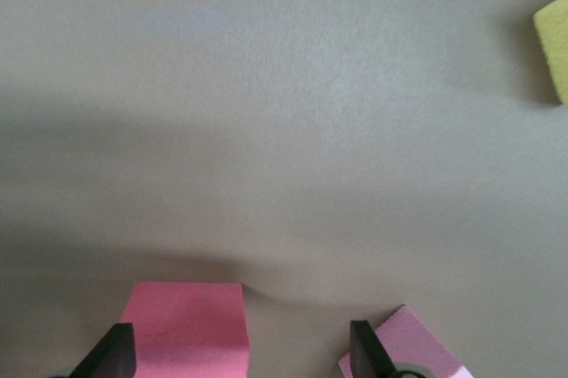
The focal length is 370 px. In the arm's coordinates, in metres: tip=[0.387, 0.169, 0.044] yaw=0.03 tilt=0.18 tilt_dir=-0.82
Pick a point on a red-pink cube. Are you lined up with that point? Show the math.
Red-pink cube: at (189, 343)
Spot straight below the gripper: (243, 326)
Error right in the picture ≈ -0.023 m
Error up in the picture ≈ 0.000 m
Picture right, in the arm's axes = (cos(yaw), sin(yaw)) = (cos(0.03), sin(0.03)) = (1.000, 0.030)
Picture up, in the arm's axes = (-sin(yaw), cos(yaw)) = (-0.030, 1.000)
Move = error right · picture right + error up · picture up = -0.023 · (1.000, 0.030) + 0.000 · (-0.030, 1.000) = (-0.023, -0.001) m
Target = tip + move = (0.387, 0.169) + (-0.023, -0.001) = (0.364, 0.168) m
Length of the move = √((-0.023)² + (-0.001)²) = 0.023 m
Lined up (within 0.02 m)? 0.023 ≥ 0.02, so no
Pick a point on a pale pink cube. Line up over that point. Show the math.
Pale pink cube: at (408, 343)
Spot straight below the gripper: (243, 326)
Error right in the picture ≈ 0.094 m
Error up in the picture ≈ -0.037 m
Picture right, in the arm's axes = (cos(yaw), sin(yaw)) = (cos(0.03), sin(0.03)) = (1.000, 0.030)
Picture up, in the arm's axes = (-sin(yaw), cos(yaw)) = (-0.030, 1.000)
Move = error right · picture right + error up · picture up = 0.094 · (1.000, 0.030) + (-0.037) · (-0.030, 1.000) = (0.095, -0.034) m
Target = tip + move = (0.387, 0.169) + (0.095, -0.034) = (0.482, 0.135) m
Length of the move = √(0.095² + (-0.034)²) = 0.101 m
Lined up before moving (within 0.02 m)? 0.101 ≥ 0.02, so no
